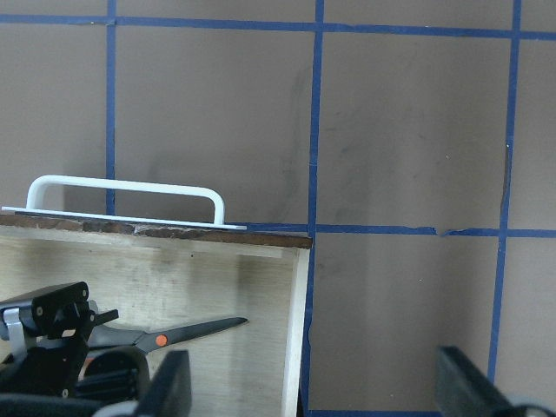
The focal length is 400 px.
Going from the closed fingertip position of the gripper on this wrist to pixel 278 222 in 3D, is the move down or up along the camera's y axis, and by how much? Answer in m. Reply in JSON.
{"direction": "up", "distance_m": 0.039}

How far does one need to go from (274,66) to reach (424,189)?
237 mm

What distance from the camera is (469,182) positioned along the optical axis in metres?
0.496

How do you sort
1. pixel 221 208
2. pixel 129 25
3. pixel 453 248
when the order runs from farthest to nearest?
pixel 453 248, pixel 129 25, pixel 221 208

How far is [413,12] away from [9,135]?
1.656 feet

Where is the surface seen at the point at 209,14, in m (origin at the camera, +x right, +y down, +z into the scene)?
(-0.086, -0.226, 0.472)

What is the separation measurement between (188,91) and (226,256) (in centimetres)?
21.7

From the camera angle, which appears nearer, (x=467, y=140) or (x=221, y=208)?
(x=221, y=208)

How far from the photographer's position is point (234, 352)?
0.381 meters

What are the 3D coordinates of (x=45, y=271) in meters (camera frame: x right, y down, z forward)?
(-0.224, 0.062, 0.378)

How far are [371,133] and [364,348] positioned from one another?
0.888 feet

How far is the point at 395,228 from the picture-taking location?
49.9 cm

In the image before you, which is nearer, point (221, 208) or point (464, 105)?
point (221, 208)

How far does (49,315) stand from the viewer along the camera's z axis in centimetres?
26.8

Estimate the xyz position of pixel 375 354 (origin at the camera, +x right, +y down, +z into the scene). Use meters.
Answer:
(0.118, 0.190, 0.511)

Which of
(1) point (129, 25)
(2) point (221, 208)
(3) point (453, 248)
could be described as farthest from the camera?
(3) point (453, 248)

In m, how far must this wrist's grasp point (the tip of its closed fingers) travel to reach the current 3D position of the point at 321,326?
0.360

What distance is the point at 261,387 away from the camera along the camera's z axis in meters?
0.381

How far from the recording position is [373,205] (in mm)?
495

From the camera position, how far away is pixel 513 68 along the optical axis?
48.6cm

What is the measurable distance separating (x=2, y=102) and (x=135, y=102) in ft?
0.521

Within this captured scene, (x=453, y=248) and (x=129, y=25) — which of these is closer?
(x=129, y=25)

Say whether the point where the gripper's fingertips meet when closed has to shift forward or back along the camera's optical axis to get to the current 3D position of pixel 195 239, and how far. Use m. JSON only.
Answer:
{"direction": "forward", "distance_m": 0.156}

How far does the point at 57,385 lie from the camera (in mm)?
250

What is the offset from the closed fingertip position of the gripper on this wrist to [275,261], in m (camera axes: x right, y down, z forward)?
(-0.018, -0.006, 0.225)

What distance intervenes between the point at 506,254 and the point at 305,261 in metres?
0.312

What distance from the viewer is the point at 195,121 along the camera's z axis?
0.482 meters
